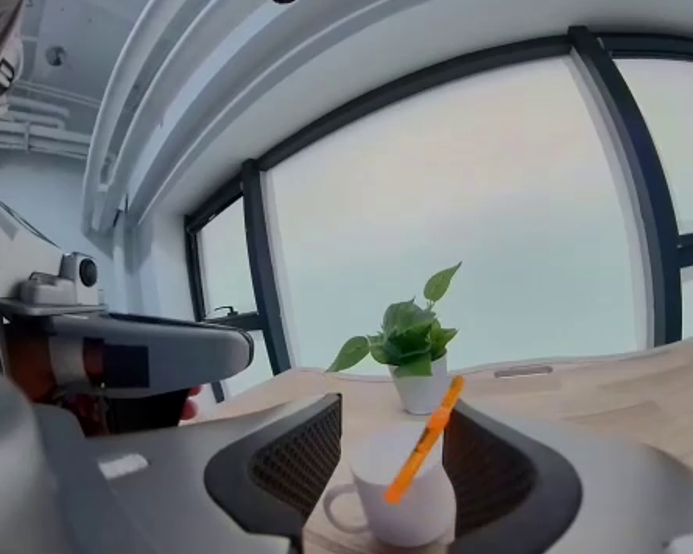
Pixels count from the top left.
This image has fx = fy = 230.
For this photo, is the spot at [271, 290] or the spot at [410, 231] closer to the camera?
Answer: The spot at [410, 231]
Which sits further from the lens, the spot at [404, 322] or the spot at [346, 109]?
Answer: The spot at [346, 109]
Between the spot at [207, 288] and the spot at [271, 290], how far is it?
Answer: 811 millimeters
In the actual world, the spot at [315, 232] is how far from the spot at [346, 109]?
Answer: 569 millimeters
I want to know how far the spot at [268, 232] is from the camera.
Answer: 1278 millimeters
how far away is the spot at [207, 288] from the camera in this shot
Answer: 1720 millimeters
